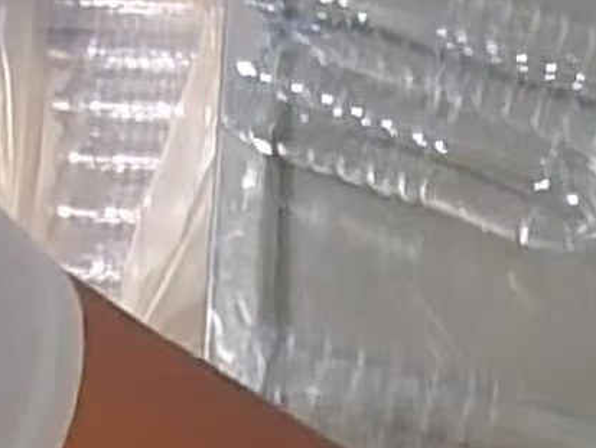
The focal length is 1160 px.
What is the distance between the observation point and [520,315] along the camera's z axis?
0.553 metres

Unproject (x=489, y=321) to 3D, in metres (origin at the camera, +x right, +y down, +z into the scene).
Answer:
(0.094, 0.047, 0.557)

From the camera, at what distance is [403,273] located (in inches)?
22.98

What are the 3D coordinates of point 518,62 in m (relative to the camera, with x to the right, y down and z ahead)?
(0.107, -0.078, 0.550)

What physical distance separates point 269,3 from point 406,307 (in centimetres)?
17.2

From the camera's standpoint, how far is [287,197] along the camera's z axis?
0.600 metres

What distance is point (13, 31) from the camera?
1.151m

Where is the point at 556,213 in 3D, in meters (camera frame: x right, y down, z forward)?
(0.121, -0.005, 0.530)

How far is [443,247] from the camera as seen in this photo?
579 millimetres

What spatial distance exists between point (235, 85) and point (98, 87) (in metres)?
0.667

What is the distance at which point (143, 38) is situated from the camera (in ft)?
4.052

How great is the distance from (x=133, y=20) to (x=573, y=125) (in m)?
0.761

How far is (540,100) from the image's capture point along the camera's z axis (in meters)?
0.553

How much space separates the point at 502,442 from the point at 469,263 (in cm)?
11.6

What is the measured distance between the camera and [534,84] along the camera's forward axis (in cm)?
55.3

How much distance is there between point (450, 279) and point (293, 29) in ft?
0.484

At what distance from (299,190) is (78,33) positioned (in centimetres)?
70.7

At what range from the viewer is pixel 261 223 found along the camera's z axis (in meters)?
0.574
